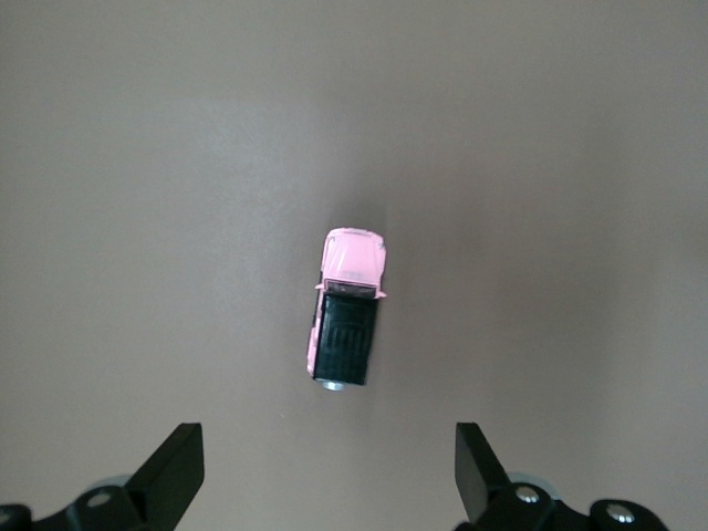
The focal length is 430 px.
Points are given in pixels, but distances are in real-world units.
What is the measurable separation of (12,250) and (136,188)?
112 mm

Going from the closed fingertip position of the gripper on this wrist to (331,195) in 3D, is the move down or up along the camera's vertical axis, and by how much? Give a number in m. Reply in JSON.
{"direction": "up", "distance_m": 0.126}

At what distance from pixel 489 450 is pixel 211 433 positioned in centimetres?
31.3

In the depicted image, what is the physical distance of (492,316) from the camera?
389mm

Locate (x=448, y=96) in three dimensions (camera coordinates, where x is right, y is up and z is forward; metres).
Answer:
(0.078, 0.149, 0.367)

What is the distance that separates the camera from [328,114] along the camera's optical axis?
0.360 metres

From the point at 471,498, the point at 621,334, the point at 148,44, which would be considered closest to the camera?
the point at 471,498

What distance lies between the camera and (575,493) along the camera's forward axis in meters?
0.411

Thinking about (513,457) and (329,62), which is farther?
(513,457)

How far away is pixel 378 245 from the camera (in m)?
0.352

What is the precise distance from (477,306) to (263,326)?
0.191 metres

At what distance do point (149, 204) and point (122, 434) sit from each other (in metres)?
0.201

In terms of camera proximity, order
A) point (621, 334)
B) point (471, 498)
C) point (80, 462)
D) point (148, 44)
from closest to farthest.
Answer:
point (471, 498) < point (148, 44) < point (80, 462) < point (621, 334)

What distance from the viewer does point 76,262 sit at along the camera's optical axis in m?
0.353

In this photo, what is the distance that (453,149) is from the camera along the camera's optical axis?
0.372 meters

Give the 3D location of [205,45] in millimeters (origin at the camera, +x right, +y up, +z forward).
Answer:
(-124, 183, 347)

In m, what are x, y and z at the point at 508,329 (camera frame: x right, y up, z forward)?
(0.138, -0.054, 0.391)

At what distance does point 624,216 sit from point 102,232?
458 millimetres

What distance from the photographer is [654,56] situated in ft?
1.243

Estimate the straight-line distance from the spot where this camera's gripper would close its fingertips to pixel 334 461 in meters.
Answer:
0.251

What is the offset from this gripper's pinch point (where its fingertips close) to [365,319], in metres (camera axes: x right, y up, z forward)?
(0.017, 0.024, 0.176)

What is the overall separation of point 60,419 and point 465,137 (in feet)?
1.392

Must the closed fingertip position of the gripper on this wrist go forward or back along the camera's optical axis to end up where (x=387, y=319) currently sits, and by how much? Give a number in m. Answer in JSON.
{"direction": "forward", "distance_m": 0.217}

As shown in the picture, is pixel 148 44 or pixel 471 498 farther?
pixel 148 44

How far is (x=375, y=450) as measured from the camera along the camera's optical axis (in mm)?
391

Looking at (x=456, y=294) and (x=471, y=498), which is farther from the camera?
(x=456, y=294)

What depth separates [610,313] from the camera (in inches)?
15.65
